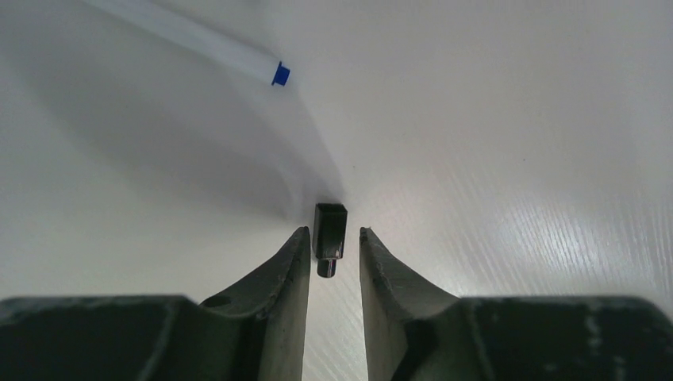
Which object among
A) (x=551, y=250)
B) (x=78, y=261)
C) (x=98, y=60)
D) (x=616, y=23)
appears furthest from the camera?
(x=551, y=250)

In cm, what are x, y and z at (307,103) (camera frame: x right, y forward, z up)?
(-1.3, 13.9, 3.6)

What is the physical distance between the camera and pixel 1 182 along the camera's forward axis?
0.124 meters

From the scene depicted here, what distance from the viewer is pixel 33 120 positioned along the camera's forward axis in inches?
4.70

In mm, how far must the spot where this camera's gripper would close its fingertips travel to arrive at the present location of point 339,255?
14

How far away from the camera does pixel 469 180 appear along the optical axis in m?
0.169

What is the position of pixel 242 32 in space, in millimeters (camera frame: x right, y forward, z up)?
(-35, 125, 59)

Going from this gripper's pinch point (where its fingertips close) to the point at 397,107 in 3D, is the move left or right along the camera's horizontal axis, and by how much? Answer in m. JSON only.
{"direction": "right", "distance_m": 0.027}

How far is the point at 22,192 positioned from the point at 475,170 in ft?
0.627

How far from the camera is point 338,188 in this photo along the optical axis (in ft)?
0.508

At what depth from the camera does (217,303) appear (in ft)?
0.240

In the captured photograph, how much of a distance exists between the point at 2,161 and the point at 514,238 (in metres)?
0.232

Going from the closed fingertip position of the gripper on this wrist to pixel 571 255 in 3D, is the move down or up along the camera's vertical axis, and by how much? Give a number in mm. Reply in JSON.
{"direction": "down", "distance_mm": 20}

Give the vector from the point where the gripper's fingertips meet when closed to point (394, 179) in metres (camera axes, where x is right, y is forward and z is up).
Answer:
(0.028, 0.010, 0.023)

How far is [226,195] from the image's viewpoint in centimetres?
14.4

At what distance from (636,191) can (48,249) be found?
0.981ft

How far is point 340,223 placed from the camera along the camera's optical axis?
0.496 ft

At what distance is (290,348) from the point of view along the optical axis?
0.083 meters

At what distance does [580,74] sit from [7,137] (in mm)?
242

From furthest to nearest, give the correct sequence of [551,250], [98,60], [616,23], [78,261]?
[551,250], [616,23], [78,261], [98,60]

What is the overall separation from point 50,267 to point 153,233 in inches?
1.66

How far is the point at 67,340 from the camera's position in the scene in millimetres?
32

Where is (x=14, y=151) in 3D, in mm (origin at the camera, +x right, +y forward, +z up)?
(-116, 121, 15)

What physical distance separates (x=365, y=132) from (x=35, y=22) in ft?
0.397

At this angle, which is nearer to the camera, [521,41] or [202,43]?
[202,43]

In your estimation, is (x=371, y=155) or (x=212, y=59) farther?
(x=371, y=155)
